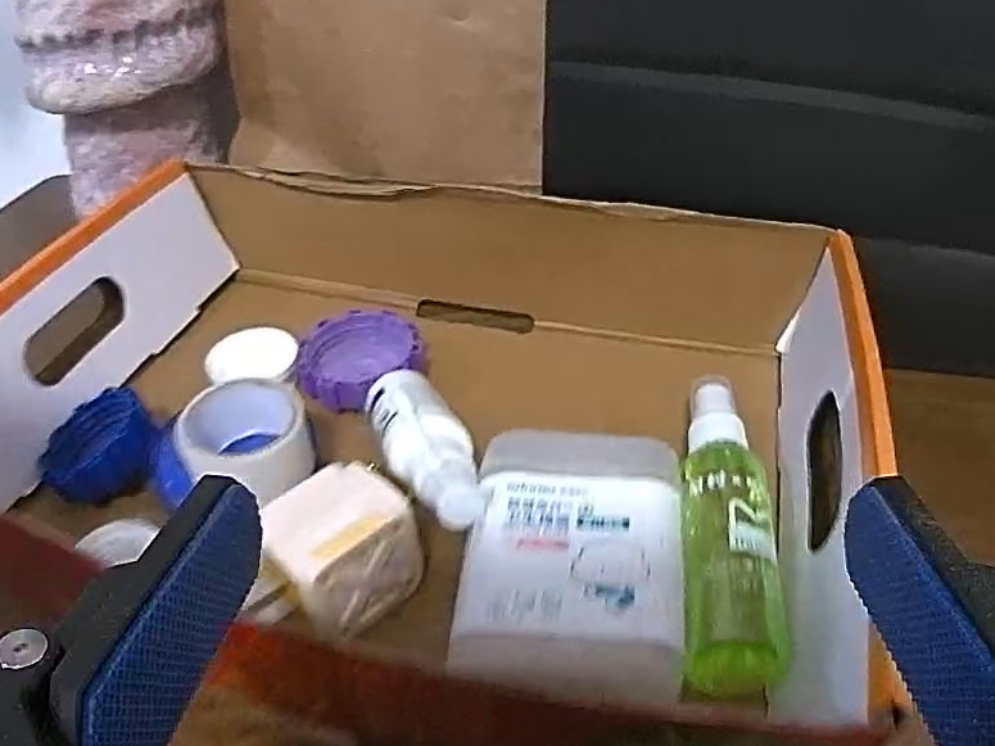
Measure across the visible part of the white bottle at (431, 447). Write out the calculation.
Actual size ≈ 2.8 cm
Edges: (395, 477), (463, 423)
Apparent size = sqrt((463 - 395)^2 + (477 - 423)^2) = 87 px
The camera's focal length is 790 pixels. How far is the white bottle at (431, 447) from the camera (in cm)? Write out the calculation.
Depth = focal length * actual size / apparent size = 790 * 2.8 / 87 = 25.4 cm
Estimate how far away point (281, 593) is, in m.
0.197
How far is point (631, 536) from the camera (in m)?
0.210
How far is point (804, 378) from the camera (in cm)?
29.9
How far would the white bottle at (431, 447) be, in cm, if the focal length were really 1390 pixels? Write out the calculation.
Depth = focal length * actual size / apparent size = 1390 * 2.8 / 87 = 44.7 cm
